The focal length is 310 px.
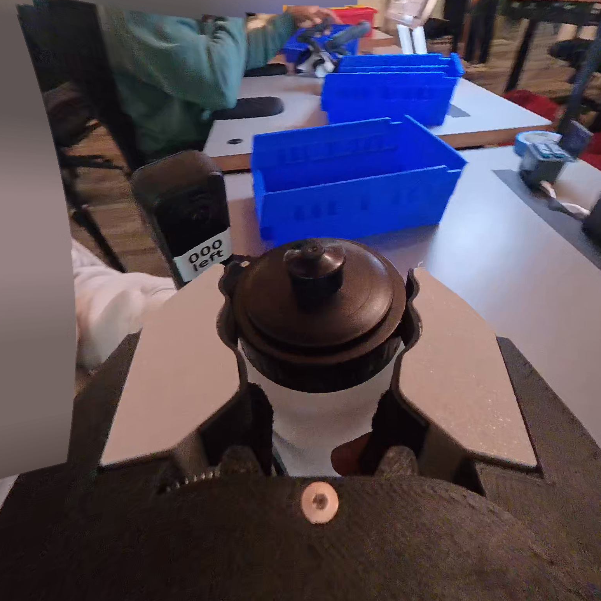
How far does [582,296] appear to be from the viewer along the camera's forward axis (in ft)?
1.17

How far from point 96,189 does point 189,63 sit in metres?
1.98

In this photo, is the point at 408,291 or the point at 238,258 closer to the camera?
the point at 408,291

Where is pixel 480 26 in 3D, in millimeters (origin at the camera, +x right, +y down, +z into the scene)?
(2080, -3177, 3362)

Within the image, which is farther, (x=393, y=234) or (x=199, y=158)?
(x=393, y=234)

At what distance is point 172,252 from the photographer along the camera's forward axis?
182 millimetres

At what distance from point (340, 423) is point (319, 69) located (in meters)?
1.20

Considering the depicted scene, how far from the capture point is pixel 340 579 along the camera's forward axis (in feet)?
0.14

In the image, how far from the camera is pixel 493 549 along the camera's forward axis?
1.79 inches

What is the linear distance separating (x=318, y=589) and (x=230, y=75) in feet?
3.22

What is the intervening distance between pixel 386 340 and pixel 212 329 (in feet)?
0.18

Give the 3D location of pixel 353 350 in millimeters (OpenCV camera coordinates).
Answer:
(17, 16, 100)

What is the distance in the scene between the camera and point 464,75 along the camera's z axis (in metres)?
3.57

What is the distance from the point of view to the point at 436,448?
0.211ft

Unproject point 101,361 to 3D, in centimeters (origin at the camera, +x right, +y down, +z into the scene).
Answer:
(-19.0, 5.8, 31.5)

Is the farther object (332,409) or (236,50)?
(236,50)

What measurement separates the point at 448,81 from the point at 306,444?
2.312ft

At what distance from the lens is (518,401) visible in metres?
0.07

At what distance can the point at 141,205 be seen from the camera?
6.07 inches

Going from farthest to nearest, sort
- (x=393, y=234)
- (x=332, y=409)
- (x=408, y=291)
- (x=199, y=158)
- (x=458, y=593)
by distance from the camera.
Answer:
(x=393, y=234)
(x=332, y=409)
(x=199, y=158)
(x=408, y=291)
(x=458, y=593)

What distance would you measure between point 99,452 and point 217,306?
48 mm

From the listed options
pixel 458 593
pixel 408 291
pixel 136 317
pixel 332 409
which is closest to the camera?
pixel 458 593

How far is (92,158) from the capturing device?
244.1cm
